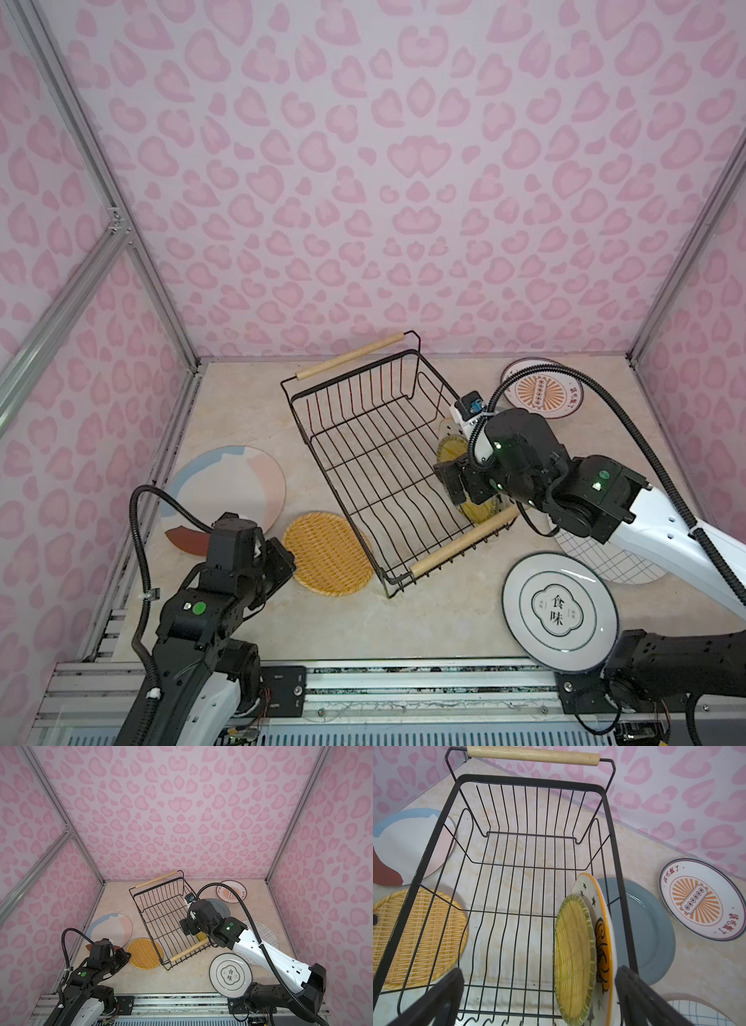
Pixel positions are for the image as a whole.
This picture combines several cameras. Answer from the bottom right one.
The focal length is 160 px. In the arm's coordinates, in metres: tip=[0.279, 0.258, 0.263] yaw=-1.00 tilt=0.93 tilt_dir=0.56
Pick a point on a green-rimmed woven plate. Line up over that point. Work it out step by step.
Green-rimmed woven plate: pixel (573, 952)
Going straight down, the gripper lands at: (535, 972)
Error right in the image ≈ 0.051 m
Error up in the image ≈ 0.023 m
Image right, in the arm's axes = (cos(yaw), sin(yaw)) = (cos(-1.00), sin(-1.00)) = (0.540, -0.841)
Image up, in the arm's axes = (-sin(yaw), cos(yaw)) = (0.841, 0.540)
Move = error right × image right + error up × image up = 0.051 × (0.540, -0.841) + 0.023 × (0.841, 0.540) = (0.047, -0.030) m
Target = tip + move = (0.279, 0.258) + (0.047, -0.030) = (0.326, 0.228) m
Distance to move = √(0.047² + (-0.030)²) = 0.056 m
Lined up before the move (within 0.02 m)? 0.056 ≥ 0.02, so no
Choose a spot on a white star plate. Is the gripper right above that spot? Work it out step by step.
White star plate: pixel (603, 940)
Going straight down, the gripper lands at: (535, 972)
Error right in the image ≈ 0.064 m
Error up in the image ≈ 0.028 m
Image right, in the arm's axes = (cos(yaw), sin(yaw)) = (cos(-1.00), sin(-1.00)) = (0.540, -0.841)
Image up, in the arm's axes = (-sin(yaw), cos(yaw)) = (0.841, 0.540)
Move = error right × image right + error up × image up = 0.064 × (0.540, -0.841) + 0.028 × (0.841, 0.540) = (0.058, -0.039) m
Target = tip + move = (0.279, 0.258) + (0.058, -0.039) = (0.337, 0.219) m
Distance to move = √(0.058² + (-0.039)²) = 0.070 m
Lined up (within 0.02 m)? 0.070 ≥ 0.02, so no
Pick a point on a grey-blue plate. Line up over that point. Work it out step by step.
Grey-blue plate: pixel (647, 930)
Going straight down, the gripper lands at: (535, 972)
Error right in the image ≈ 0.255 m
Error up in the image ≈ 0.077 m
Image right, in the arm's axes = (cos(yaw), sin(yaw)) = (cos(-1.00), sin(-1.00)) = (0.540, -0.841)
Image up, in the arm's axes = (-sin(yaw), cos(yaw)) = (0.841, 0.540)
Move = error right × image right + error up × image up = 0.255 × (0.540, -0.841) + 0.077 × (0.841, 0.540) = (0.202, -0.173) m
Target = tip + move = (0.279, 0.258) + (0.202, -0.173) = (0.481, 0.085) m
Distance to move = √(0.202² + (-0.173)²) = 0.266 m
Lined up before the move (within 0.02 m)? 0.266 ≥ 0.02, so no
